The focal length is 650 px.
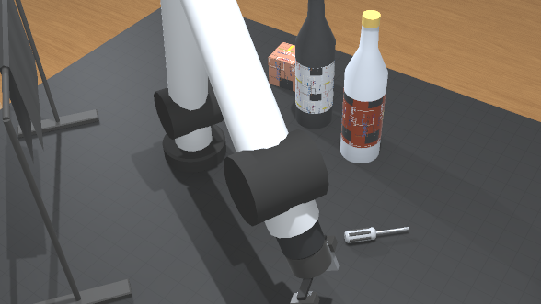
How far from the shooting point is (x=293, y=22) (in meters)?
2.936

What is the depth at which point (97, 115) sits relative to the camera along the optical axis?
4.440 feet

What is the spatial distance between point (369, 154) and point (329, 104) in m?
0.138

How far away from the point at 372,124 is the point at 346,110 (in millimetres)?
53

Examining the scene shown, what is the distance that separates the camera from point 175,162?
1.221 meters

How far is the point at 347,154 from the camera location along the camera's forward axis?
4.055ft

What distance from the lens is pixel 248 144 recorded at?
2.589 feet

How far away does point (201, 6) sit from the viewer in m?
0.833

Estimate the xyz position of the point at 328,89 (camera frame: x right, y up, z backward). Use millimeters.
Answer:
(114, 122, -1260)

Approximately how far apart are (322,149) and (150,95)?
0.408 meters

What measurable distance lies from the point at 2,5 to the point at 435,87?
2.882ft

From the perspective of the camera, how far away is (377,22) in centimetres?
105.7

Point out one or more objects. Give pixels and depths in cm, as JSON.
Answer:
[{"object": "bottle", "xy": [315, 63], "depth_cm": 120.7}, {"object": "screwdriver", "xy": [366, 234], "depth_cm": 108.1}]

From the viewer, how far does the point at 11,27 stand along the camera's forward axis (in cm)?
94.5

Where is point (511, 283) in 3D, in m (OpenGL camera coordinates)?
(0.384, -0.210, -1.022)
